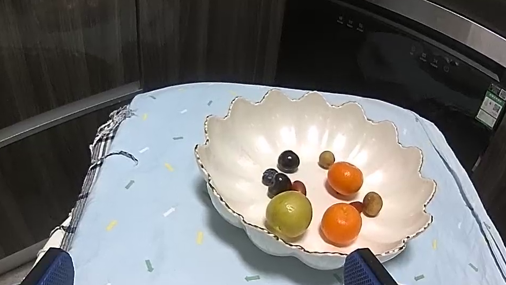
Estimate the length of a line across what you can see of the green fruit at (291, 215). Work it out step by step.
True span ≈ 4.6 cm
Opposite edges: (269, 201), (308, 226)
Span in the image = √((308 - 269)² + (226 - 201)²) = 46 px
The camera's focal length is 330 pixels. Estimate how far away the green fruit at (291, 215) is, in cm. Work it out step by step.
Distance from the camera = focal length × true span / span in the image = 330 × 4.6 / 46 = 33.0 cm
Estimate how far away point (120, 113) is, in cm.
50.2
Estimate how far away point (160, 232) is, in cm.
34.3
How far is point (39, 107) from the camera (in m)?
0.584
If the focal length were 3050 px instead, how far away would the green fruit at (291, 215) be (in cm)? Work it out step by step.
Distance from the camera = focal length × true span / span in the image = 3050 × 4.6 / 46 = 305.0 cm
